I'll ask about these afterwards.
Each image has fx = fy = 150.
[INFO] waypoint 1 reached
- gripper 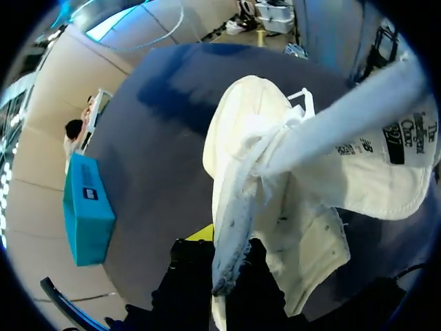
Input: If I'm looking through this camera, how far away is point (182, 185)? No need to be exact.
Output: 11in.
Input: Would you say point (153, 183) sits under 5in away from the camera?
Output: No.
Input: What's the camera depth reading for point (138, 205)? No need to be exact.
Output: 12in.
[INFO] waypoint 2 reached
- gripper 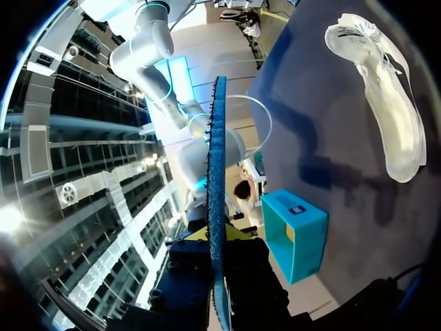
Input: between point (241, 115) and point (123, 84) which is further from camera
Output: Point (123, 84).
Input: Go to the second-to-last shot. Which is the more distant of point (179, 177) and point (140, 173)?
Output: Point (140, 173).
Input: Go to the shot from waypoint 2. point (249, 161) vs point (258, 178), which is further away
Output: Point (249, 161).
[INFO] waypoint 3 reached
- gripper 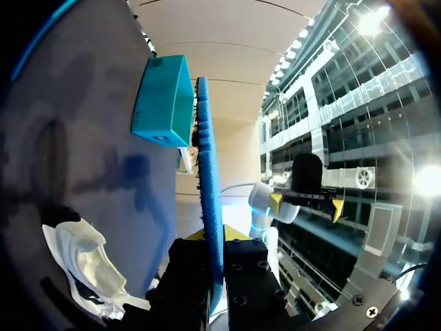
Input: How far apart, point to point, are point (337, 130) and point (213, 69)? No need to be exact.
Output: 160in.
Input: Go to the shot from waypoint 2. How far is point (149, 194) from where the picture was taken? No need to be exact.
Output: 229in.
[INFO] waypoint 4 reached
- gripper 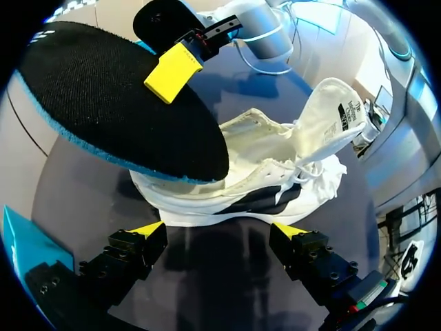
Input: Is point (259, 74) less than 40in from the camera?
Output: Yes.
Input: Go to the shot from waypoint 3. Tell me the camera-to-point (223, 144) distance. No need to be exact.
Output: 102in.
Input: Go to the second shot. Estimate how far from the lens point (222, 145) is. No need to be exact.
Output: 3in.
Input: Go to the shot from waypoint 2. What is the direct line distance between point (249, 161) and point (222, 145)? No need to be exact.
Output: 73in.
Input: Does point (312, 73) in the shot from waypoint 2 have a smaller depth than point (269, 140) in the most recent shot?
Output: No.
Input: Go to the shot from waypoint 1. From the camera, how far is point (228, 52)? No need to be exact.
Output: 12in.
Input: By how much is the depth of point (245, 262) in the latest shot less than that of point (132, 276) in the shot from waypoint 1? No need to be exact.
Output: 5in.
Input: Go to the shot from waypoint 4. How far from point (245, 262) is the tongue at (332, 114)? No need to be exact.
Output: 7in.
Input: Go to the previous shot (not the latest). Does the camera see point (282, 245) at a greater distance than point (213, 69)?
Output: Yes.
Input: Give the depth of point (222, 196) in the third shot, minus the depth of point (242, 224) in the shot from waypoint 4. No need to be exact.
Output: 87in.
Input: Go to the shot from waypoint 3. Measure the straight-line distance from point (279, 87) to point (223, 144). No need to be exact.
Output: 217in.
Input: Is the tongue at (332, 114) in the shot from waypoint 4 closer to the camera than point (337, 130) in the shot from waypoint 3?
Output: Yes.
